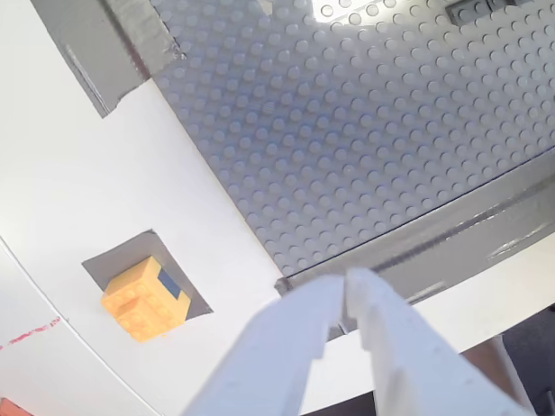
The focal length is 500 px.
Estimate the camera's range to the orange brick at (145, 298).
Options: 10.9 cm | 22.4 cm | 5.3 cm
22.4 cm
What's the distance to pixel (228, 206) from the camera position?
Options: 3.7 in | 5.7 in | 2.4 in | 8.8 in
8.8 in
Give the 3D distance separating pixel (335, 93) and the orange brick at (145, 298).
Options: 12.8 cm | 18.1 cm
12.8 cm
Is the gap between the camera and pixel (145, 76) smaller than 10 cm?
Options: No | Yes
No
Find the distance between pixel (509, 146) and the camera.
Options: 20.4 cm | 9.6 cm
20.4 cm
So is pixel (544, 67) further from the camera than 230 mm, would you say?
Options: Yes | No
No
